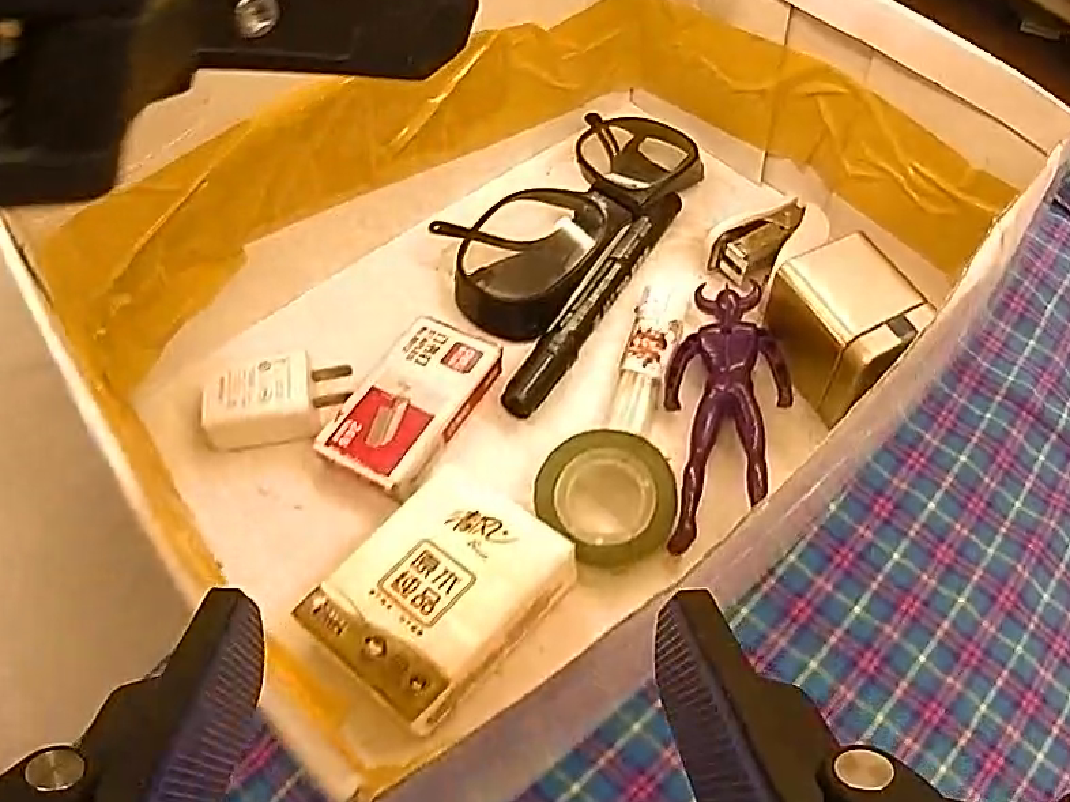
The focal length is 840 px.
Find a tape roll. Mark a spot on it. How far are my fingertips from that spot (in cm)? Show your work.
Where the fingertips would meet: pixel (463, 619), depth ≈ 12.9 cm
Tape roll: pixel (605, 488), depth ≈ 28.3 cm
Ahead = object depth - fingertip depth = 28.3 - 12.9 = 15.4 cm
Right of the fingertips ≈ 5.0 cm
Down from the fingertips ≈ -0.2 cm
Straight-line distance = sqrt(ahead^2 + right^2 + down^2) = sqrt(15.4^2 + 5.0^2 + (-0.2)^2) = 16.2 cm
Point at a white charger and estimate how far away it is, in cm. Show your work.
Location: (256, 402)
Opposite edges: (269, 355), (284, 440)
Size in the image = sqrt((284 - 269)^2 + (440 - 355)^2) = 86 px
True size ≈ 3.2 cm
Depth = focal length * true size / size in the image = 840 * 3.2 / 86 = 31.3 cm
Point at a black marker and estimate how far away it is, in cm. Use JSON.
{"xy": [560, 346], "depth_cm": 31.3}
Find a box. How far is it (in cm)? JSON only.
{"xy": [816, 89], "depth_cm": 31.1}
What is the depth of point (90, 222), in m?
0.266
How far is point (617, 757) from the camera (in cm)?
23.5
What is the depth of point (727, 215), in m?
0.362
